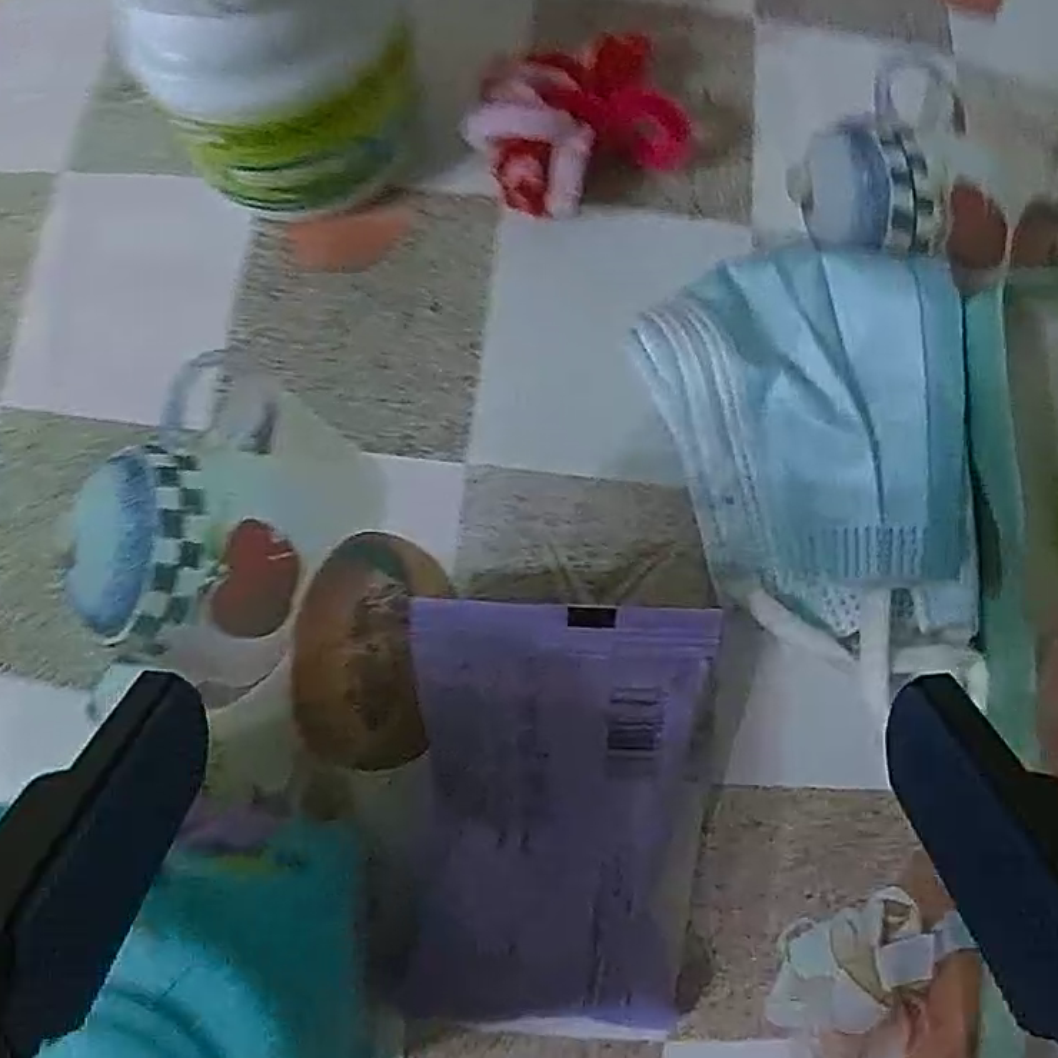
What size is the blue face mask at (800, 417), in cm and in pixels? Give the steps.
Physical size ≈ 8.4 cm
Edges: (792, 246), (811, 619)
Apparent size = √((811 − 792)² + (619 − 246)²) = 373 px
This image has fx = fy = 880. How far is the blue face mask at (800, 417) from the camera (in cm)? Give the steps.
Distance from the camera = focal length × physical size / apparent size = 880 × 8.4 / 373 = 19.8 cm
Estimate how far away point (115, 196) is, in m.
0.207
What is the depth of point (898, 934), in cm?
17.7
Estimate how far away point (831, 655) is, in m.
0.184
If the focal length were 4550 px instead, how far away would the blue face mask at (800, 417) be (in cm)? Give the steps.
Distance from the camera = focal length × physical size / apparent size = 4550 × 8.4 / 373 = 102.5 cm
